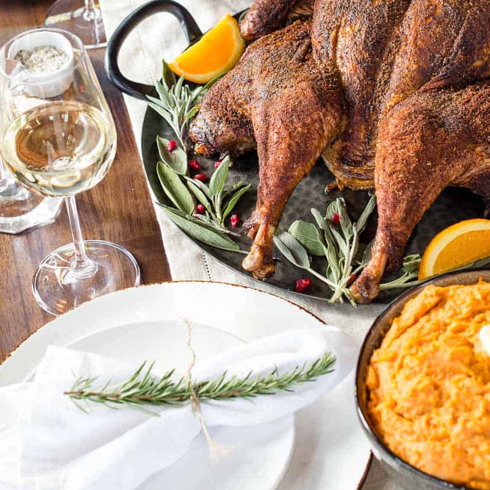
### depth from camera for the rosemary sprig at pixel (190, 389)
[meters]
roughly 1.09 meters

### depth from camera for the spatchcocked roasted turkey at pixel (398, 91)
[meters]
roughly 1.33 meters

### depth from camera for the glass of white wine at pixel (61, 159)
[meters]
roughly 1.20 meters

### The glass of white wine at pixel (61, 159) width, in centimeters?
roughly 8 centimeters

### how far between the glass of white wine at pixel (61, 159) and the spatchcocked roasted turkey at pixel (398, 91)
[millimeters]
roughly 289 millimeters

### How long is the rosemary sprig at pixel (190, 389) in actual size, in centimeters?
roughly 18 centimeters

